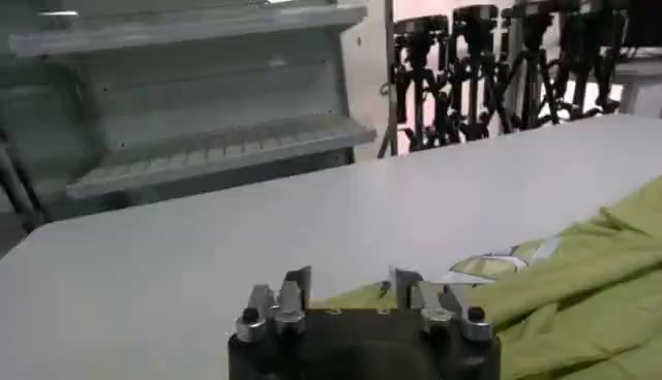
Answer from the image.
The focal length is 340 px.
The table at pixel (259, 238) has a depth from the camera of 43 centimeters.
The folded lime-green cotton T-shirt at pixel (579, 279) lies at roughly 29 centimeters from the camera.
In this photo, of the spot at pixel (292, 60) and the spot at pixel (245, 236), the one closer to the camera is the spot at pixel (245, 236).
